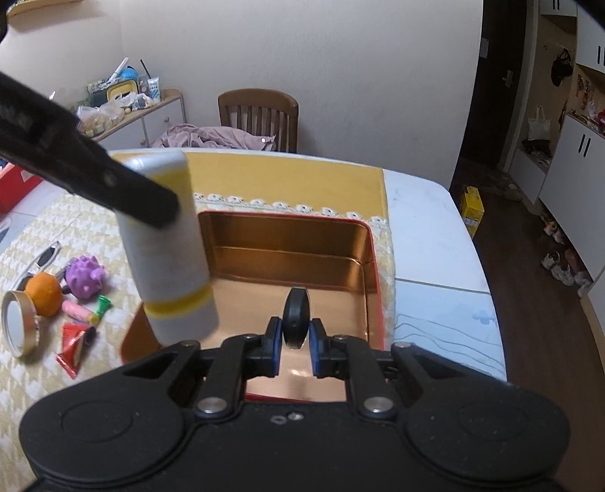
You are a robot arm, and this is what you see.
The point at (164, 377) appears at a camera distance of 6.4 cm.
As the crow flies, the point at (352, 42) to the point at (484, 117) is 205.2 cm.
The z-distance from the camera to the point at (352, 42) is 84.0 cm.
The z-distance from the camera to the point at (303, 272) is 30.5 cm.
The point at (520, 205) is farther from the camera than the point at (137, 276) by 176.8 cm.
Measured point to point, the point at (303, 272) and the point at (164, 377) are 24.5 cm apart.
